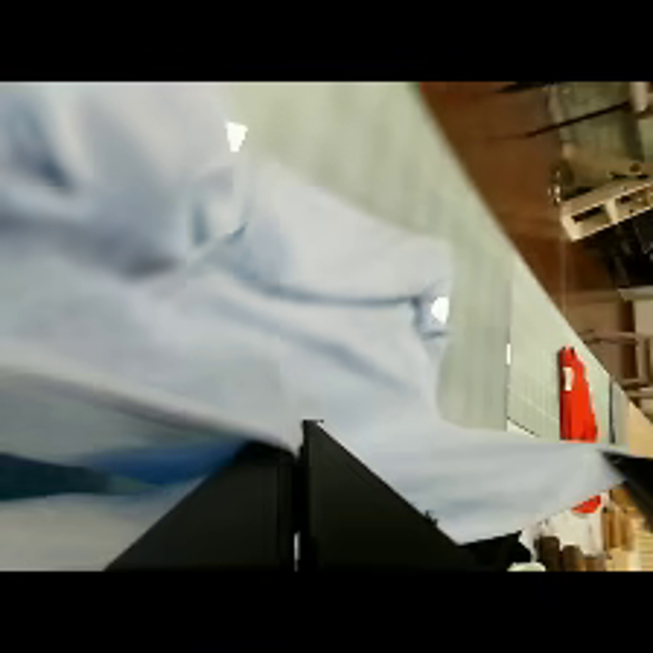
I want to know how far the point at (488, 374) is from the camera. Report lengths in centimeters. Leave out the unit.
86.3
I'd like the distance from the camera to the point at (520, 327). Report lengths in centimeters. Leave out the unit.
100.8
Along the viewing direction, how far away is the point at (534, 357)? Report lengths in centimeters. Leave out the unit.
105.3
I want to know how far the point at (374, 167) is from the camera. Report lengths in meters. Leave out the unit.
0.652
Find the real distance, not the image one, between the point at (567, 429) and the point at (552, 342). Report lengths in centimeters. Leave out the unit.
15.1
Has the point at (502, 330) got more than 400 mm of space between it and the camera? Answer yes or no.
Yes
